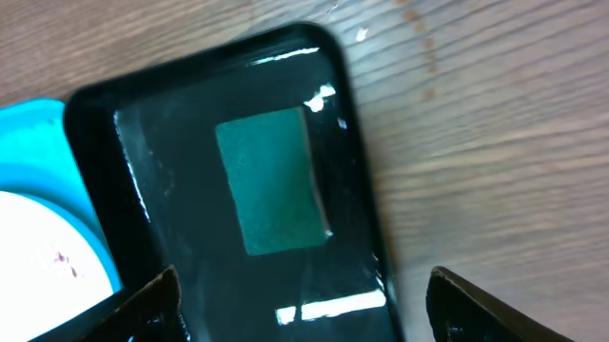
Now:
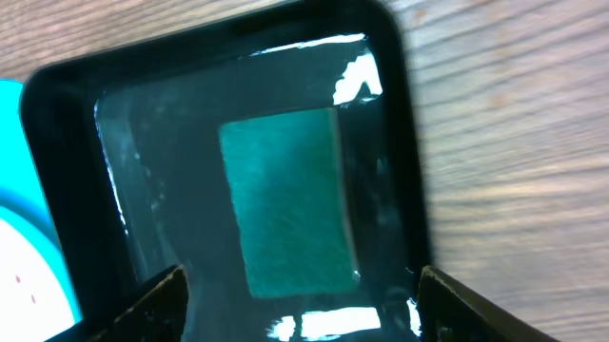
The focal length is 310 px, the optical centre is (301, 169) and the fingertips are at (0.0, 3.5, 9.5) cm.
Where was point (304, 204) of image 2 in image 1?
[282, 180]
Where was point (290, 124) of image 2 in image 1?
[269, 122]
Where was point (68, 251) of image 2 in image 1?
[107, 234]
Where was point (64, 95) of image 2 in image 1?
[93, 108]
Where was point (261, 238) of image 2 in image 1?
[251, 208]
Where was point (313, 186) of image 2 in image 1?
[288, 167]
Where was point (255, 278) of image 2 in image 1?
[249, 240]
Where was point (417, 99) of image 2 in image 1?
[366, 97]
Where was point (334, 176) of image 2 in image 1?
[305, 159]
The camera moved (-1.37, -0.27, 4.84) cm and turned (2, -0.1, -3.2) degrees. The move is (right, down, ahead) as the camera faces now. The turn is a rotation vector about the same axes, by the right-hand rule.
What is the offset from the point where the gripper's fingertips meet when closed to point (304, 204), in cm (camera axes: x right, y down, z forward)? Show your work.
Same point in image 1: (282, 180)
Lens distortion: small
Corrected for the turn = (282, 180) rotated by (-2, 0.1, 3.2) degrees = (282, 190)
Parallax in x = 282 - 304 = -22 px
Pixels from centre = 282 - 301 = -19 px
Depth = (focal length * move right - pixels from centre * move ahead) / parallax = (310 * (-1.37) - (-19) * 4.84) / (-22) = (-424.7 - (-91.96)) / (-22) = -332.74 / (-22) = 15.1 cm
Right of the camera = (x - centre x) * depth / focal length = (304 - 301) * 15.1 / 310 = 0.1 cm
Down from the camera = (y - centre y) * depth / focal length = (204 - 169) * 15.1 / 310 = 1.7 cm
From the fingertips = (right, down, depth) - fingertips = (0.1, 1.7, 15.1) - (0.0, 3.5, 9.5) = (0.1, -1.8, 5.6) cm
Would closing now pinch that exact spot? no
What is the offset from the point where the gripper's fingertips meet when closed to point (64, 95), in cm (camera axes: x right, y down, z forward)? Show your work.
Same point in image 1: (93, 108)
Lens distortion: small
Corrected for the turn = (93, 108) rotated by (-2, 0.1, 3.2) degrees = (99, 108)
Parallax in x = 99 - 64 = 35 px
Pixels from centre = 99 - 301 = -202 px
Depth = (focal length * move right - pixels from centre * move ahead) / parallax = (310 * (-1.37) - (-202) * 4.84) / 35 = (-424.7 - (-977.68)) / 35 = 552.98 / 35 = 15.8 cm
Right of the camera: about -12.3 cm
Down from the camera: about -3.8 cm
From the fingertips = (right, down, depth) - fingertips = (-12.3, -3.8, 15.8) - (0.0, 3.5, 9.5) = (-12.3, -7.3, 6.3) cm
Would closing now pinch that exact spot? no
